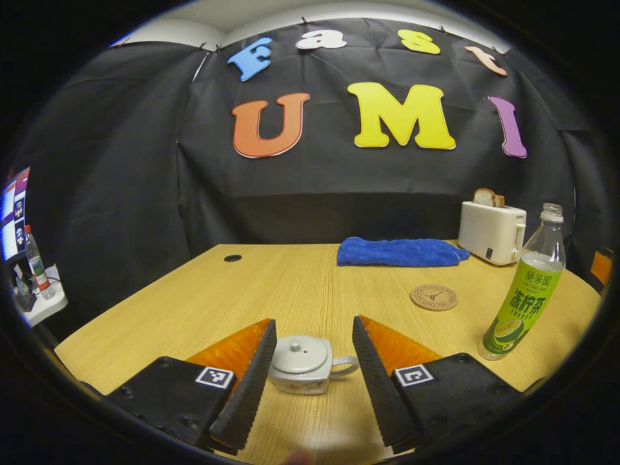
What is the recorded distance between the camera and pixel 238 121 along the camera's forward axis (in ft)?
2.191

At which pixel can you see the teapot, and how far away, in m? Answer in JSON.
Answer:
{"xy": [305, 365], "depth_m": 0.122}

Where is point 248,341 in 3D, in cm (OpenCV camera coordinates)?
(-3.8, 7.7, 10.8)

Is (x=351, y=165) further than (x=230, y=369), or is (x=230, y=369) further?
(x=351, y=165)

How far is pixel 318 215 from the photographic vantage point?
2.135ft

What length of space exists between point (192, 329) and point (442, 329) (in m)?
0.350

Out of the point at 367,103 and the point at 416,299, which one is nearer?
the point at 416,299

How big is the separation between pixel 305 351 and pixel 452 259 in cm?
41.9

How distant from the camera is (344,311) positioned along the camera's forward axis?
0.288 meters

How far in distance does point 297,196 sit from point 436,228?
46.3 cm

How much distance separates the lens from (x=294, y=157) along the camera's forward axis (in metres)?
0.638

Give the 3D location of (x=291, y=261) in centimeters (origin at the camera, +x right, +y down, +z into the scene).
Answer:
(-4.8, 8.4, 52.5)

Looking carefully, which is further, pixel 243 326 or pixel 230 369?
pixel 243 326

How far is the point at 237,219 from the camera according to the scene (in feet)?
2.392

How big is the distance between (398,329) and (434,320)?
0.059 metres

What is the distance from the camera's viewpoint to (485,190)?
0.388 metres

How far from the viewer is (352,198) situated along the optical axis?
60.9 centimetres

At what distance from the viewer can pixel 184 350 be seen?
185mm
